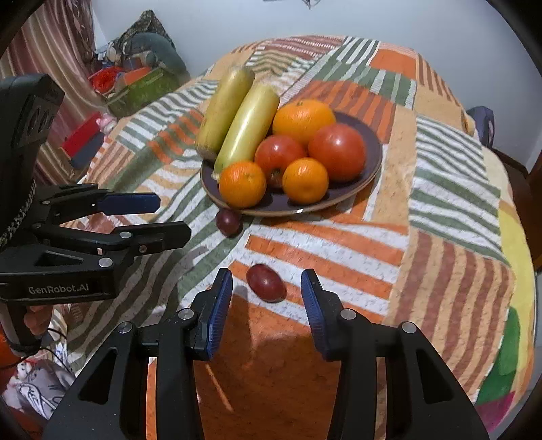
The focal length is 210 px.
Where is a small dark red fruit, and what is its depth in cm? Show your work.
Location: (266, 283)
Endpoints: (255, 293), (278, 274)
Apparent size = sqrt((278 - 255)^2 + (293 - 274)^2) = 30 px
True size ≈ 1.8 cm
Distance from the camera = focal length * true size / apparent size = 210 * 1.8 / 30 = 12.6 cm
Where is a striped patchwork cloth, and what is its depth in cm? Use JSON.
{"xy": [430, 246], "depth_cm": 11.8}
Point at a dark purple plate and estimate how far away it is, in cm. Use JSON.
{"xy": [275, 203], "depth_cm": 16.6}
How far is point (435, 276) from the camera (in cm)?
10.9
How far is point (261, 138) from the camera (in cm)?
18.9
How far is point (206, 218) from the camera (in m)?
0.182
